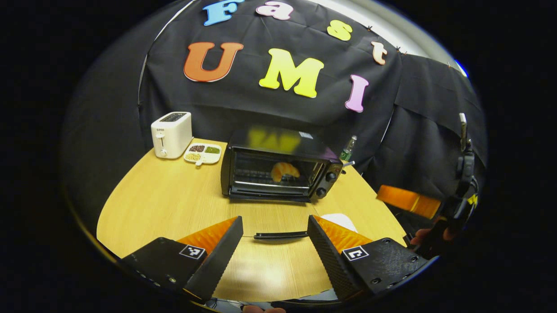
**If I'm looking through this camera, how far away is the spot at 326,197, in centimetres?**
50.5

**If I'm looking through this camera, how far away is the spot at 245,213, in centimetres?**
36.8

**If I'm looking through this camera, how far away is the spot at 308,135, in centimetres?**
53.4

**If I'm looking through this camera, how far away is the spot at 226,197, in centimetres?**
40.3

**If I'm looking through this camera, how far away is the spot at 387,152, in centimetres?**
89.3

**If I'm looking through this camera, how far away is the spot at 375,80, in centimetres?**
70.3

